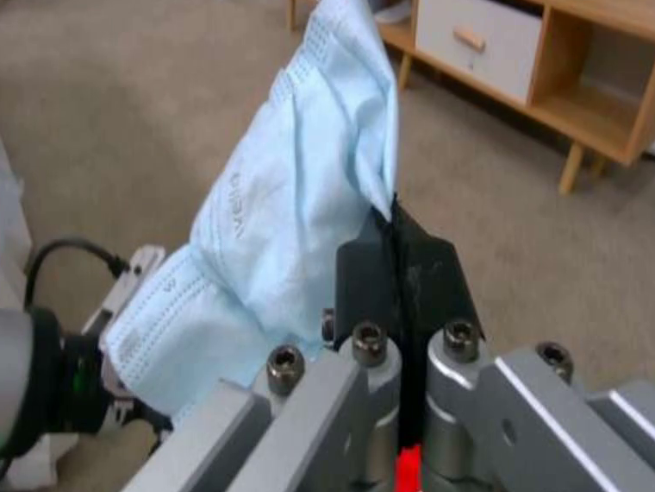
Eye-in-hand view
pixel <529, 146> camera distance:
141 centimeters
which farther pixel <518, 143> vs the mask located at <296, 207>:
pixel <518, 143>
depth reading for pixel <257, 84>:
173 centimeters
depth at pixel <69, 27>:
219 centimeters
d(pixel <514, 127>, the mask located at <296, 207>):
157 centimeters
